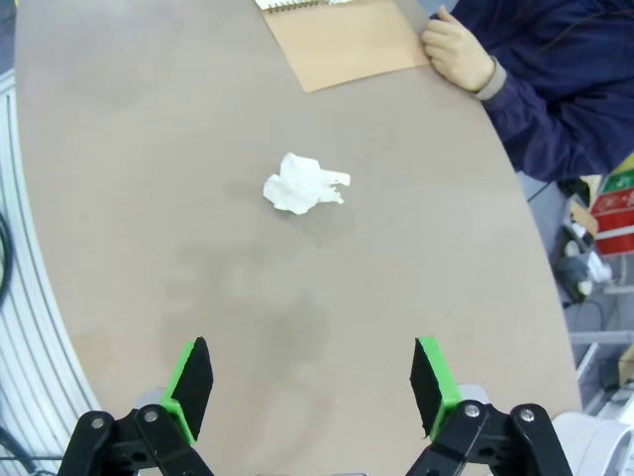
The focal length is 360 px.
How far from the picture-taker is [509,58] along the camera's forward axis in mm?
502

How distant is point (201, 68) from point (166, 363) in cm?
32.4

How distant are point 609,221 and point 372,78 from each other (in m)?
2.012

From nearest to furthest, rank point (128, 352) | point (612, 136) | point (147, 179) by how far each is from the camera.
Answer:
point (128, 352) → point (147, 179) → point (612, 136)

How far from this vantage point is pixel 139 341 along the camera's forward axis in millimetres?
317

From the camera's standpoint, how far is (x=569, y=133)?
1.566 ft

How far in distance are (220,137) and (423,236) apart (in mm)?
254

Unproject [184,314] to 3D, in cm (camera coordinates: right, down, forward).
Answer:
(-12.9, 6.6, 33.2)

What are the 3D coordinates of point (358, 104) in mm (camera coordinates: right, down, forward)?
(50, -172, 411)

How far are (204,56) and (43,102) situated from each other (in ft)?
0.683

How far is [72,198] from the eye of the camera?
0.315 metres

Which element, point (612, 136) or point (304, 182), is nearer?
point (304, 182)

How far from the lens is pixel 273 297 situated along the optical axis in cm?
35.7

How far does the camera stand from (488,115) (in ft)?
1.578

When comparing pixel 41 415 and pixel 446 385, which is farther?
pixel 41 415

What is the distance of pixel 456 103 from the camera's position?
0.453m

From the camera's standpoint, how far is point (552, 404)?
1.437 feet

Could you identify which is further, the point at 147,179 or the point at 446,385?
the point at 147,179

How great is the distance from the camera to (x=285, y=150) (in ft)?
1.250

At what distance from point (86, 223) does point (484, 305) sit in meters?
0.472

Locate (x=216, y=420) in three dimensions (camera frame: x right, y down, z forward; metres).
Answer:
(-0.101, 0.174, 0.325)

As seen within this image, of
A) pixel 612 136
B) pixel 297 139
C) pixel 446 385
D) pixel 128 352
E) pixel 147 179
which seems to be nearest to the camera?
pixel 446 385

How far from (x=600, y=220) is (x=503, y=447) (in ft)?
7.457
